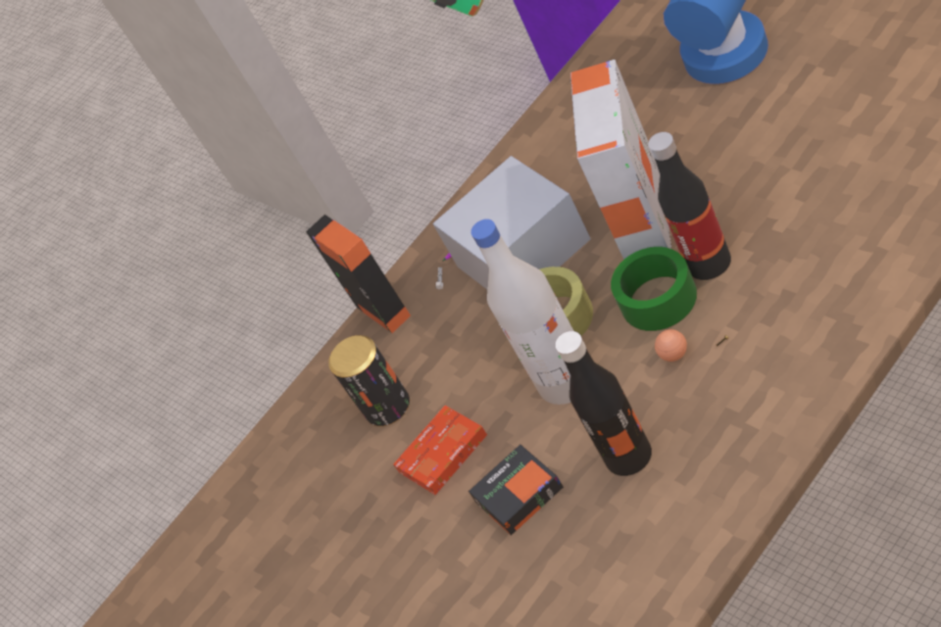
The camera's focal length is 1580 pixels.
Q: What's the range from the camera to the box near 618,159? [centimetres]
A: 195 centimeters
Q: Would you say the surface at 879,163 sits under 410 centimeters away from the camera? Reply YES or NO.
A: YES
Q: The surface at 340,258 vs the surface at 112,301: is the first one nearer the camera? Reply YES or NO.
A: YES
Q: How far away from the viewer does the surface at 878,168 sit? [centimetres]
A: 206 centimeters
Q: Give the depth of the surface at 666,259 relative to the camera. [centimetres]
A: 204 centimeters
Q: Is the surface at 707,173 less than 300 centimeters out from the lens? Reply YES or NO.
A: YES
